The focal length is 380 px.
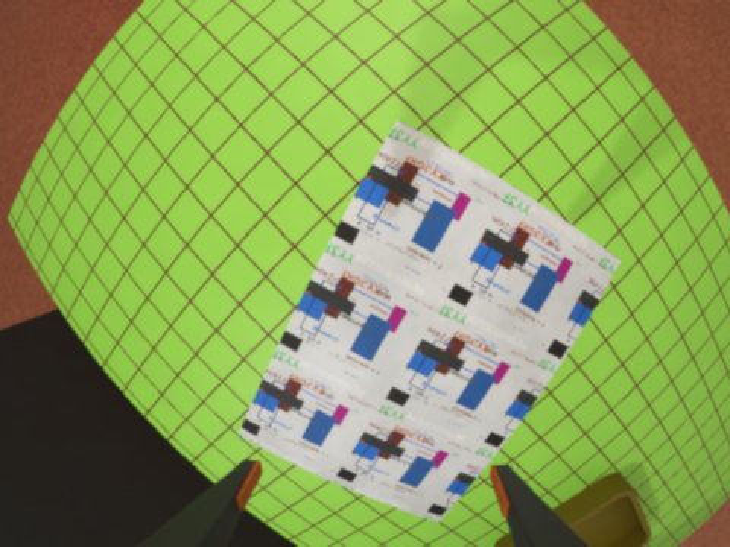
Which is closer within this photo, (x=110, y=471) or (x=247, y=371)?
(x=247, y=371)

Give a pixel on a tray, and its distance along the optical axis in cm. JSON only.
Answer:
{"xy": [609, 521], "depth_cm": 30.0}

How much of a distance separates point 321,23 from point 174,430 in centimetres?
38.4

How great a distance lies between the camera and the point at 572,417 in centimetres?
28.4

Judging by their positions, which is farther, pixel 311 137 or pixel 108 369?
pixel 108 369

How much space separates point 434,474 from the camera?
0.303 m

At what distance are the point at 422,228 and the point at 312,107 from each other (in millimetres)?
122

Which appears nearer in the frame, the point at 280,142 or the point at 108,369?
the point at 280,142

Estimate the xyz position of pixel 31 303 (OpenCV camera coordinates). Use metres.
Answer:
(-1.396, 0.120, 1.154)

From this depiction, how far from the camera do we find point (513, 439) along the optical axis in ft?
0.958

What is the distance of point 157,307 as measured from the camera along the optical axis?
0.299 meters

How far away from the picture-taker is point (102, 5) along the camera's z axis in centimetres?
93.6

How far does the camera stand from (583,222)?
0.845 feet

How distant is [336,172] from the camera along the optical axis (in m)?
0.268

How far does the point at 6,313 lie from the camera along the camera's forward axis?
1185 millimetres

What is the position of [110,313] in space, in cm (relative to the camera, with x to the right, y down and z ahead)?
(-24.4, 3.8, 30.6)

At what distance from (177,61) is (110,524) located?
584 millimetres

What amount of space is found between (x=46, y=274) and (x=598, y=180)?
0.532 meters
